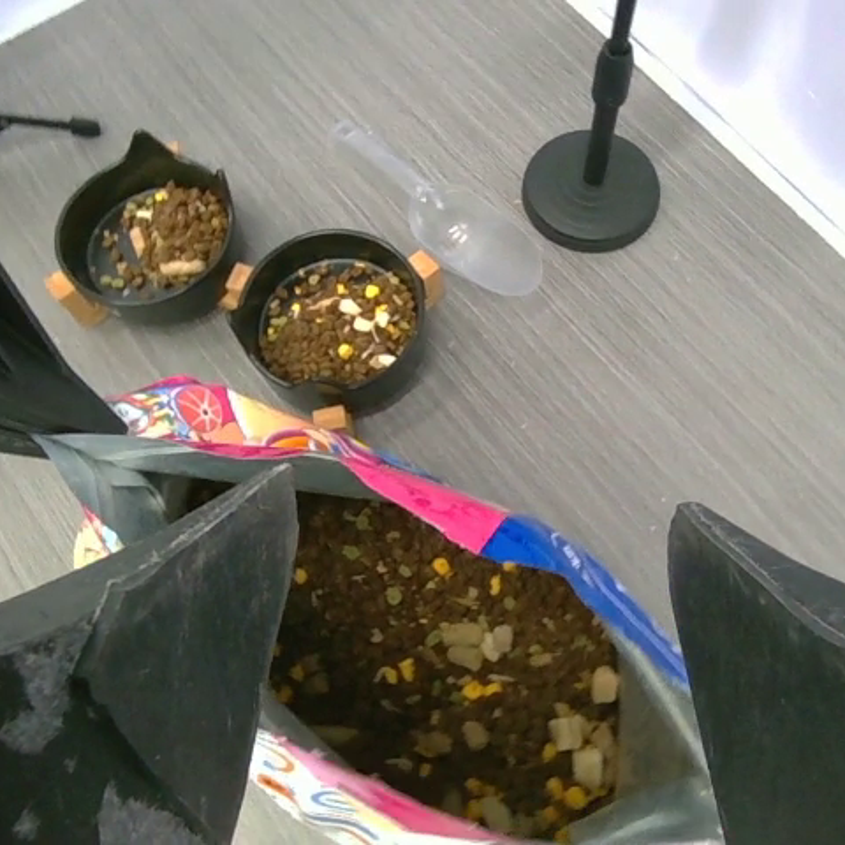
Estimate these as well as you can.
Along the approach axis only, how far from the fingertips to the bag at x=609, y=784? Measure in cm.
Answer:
1.2cm
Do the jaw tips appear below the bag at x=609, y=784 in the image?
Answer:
No
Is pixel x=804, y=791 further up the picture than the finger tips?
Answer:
No
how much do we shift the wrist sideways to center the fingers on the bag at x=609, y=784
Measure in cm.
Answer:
Right by 6.0cm
